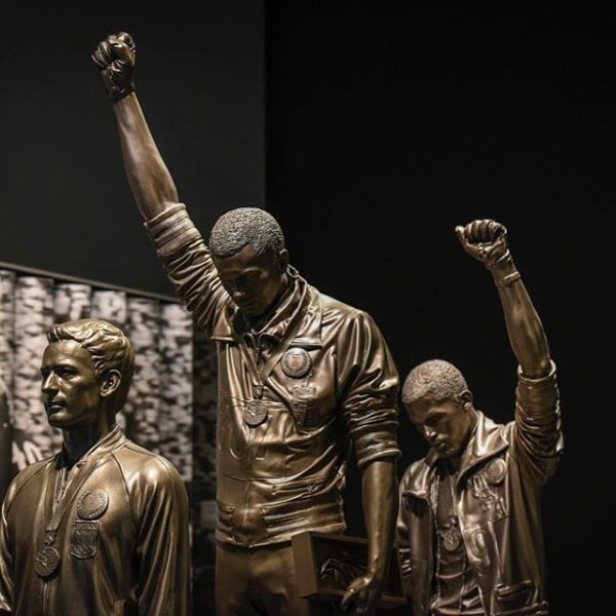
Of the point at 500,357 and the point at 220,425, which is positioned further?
the point at 500,357

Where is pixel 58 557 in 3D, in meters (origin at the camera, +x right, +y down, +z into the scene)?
(-0.73, 0.73, 4.84)

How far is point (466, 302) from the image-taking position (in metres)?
8.94

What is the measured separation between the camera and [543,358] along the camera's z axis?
22.5 ft

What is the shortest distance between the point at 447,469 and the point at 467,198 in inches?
81.4

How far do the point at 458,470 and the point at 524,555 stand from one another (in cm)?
50

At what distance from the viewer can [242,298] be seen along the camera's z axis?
16.9 ft

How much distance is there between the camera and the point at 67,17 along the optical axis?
27.5ft

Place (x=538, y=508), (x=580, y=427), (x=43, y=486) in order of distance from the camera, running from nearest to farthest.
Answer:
(x=43, y=486)
(x=538, y=508)
(x=580, y=427)

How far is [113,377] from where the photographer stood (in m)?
5.06

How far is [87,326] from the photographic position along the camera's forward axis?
16.7ft

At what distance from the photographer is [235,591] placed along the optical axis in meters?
5.05

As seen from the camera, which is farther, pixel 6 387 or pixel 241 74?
pixel 241 74

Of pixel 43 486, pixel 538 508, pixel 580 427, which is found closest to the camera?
pixel 43 486

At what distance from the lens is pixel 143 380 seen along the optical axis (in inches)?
314

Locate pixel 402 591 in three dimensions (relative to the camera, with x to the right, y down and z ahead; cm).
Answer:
(30, 89, 522)

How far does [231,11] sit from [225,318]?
4049mm

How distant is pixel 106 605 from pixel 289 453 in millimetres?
719

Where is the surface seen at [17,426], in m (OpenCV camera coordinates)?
(-1.28, 0.52, 7.32)

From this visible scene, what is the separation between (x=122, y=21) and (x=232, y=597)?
431 centimetres

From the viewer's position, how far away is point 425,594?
23.7ft

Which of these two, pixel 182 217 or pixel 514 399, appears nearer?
pixel 182 217

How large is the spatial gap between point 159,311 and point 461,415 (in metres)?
1.68
